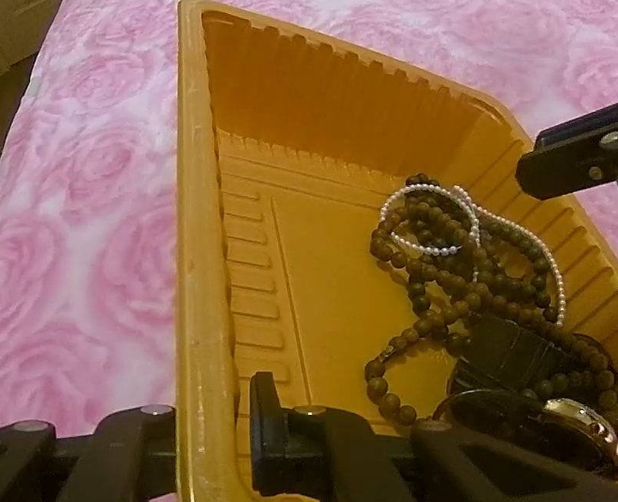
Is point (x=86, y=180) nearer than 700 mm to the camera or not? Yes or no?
Yes.
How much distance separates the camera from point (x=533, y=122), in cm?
In this image, the depth of point (x=533, y=122) is roughly 38.0 cm.
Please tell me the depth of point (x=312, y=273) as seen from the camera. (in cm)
From where the picture was taken, point (x=312, y=273) is about 24.9 cm away.
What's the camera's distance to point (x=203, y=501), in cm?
The distance from the camera to point (x=203, y=501) is 9.8 cm.
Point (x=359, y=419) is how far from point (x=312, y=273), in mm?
The distance from point (x=312, y=273) to point (x=359, y=419) is 145 mm.
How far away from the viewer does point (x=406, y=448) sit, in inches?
The distance from the camera to point (x=406, y=448) is 3.7 in.
